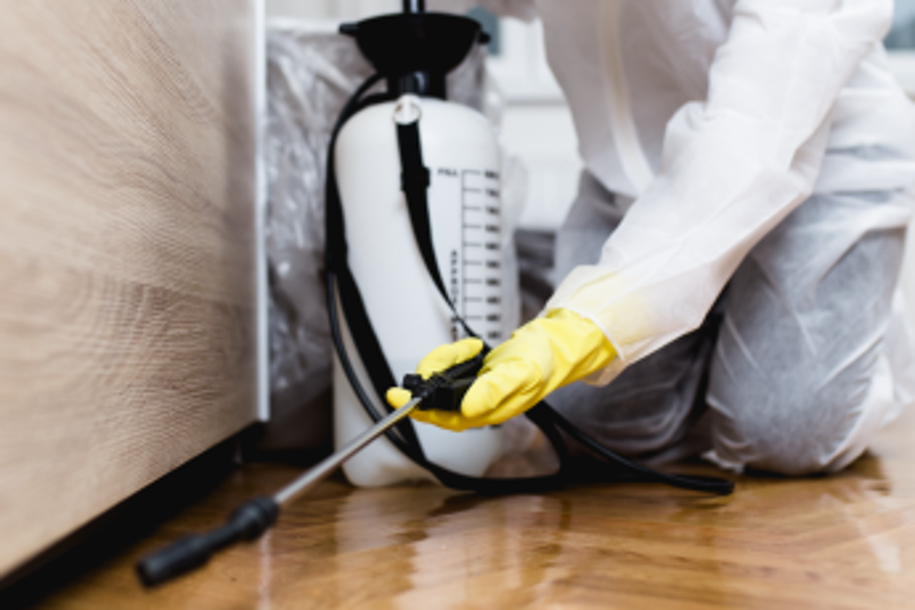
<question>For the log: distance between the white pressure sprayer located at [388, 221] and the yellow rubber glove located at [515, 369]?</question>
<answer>around 28.5 cm</answer>
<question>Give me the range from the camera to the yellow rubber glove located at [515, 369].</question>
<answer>around 77.8 cm</answer>
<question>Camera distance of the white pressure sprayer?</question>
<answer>around 100.9 cm</answer>
